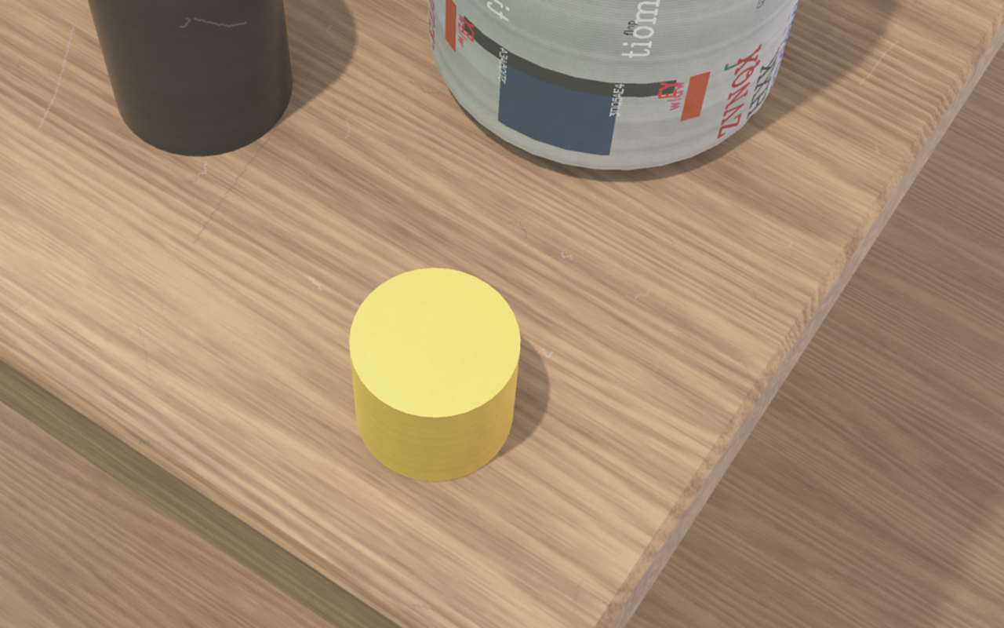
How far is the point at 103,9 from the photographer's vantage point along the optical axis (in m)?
0.276

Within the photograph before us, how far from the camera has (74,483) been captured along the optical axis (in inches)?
45.88

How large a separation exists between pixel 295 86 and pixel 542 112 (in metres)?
0.057

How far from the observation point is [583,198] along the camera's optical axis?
0.305 m

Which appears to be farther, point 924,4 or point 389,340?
point 924,4

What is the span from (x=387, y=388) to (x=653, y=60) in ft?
0.249

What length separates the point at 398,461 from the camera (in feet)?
0.882

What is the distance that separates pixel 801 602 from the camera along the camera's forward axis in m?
1.142

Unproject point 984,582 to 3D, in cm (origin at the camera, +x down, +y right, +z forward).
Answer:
(20.0, 36.1, 115.6)

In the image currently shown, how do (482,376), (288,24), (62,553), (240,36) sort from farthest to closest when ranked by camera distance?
(62,553) > (288,24) > (240,36) > (482,376)

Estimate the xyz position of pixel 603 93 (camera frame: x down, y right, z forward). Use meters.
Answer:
(-0.040, 0.019, 0.281)

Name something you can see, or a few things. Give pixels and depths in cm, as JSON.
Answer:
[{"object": "cap", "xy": [434, 373], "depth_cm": 25.5}]

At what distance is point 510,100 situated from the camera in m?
0.293

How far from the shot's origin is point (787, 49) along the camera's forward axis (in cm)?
32.7

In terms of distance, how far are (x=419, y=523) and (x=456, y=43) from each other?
3.62 inches

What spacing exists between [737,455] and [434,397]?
97.2 cm

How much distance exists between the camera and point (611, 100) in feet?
0.929

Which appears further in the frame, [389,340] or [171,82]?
[171,82]
